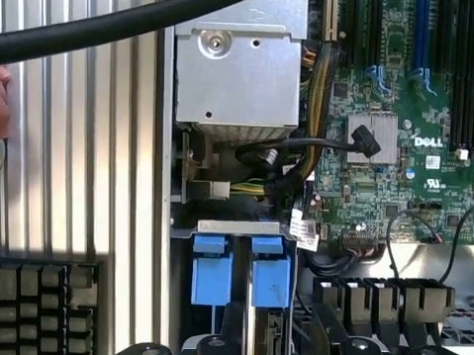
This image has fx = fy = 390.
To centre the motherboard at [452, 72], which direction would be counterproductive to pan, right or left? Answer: left
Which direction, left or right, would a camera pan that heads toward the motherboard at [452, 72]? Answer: right
